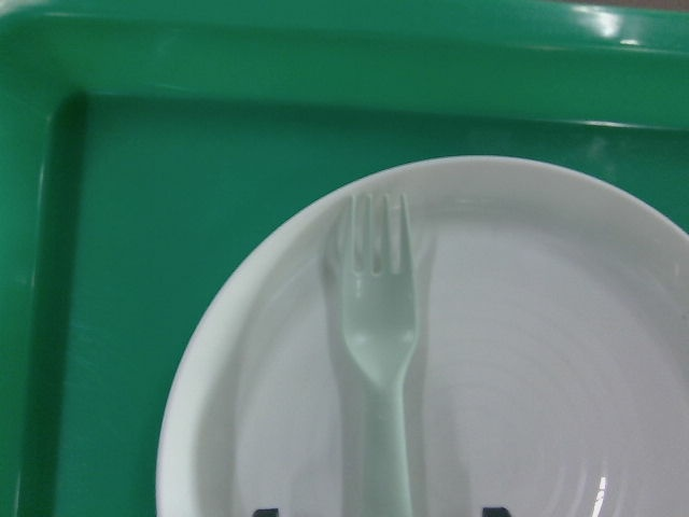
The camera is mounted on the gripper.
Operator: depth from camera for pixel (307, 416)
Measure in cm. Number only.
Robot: 15.9
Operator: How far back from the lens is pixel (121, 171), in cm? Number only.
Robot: 16.8
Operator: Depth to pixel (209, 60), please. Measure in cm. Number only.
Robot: 15.3
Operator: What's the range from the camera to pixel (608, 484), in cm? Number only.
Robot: 15.7
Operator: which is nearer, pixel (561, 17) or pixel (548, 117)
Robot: pixel (561, 17)
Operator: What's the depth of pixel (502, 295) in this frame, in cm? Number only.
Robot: 16.2
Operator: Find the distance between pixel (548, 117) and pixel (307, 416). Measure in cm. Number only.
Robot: 12.8
